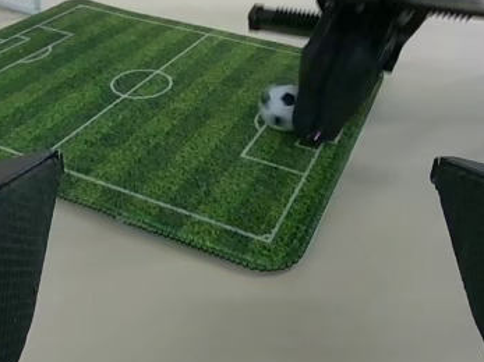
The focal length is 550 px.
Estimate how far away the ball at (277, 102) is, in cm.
28.1
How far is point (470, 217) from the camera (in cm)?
8.9
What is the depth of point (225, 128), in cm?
26.2
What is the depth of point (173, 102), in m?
0.281
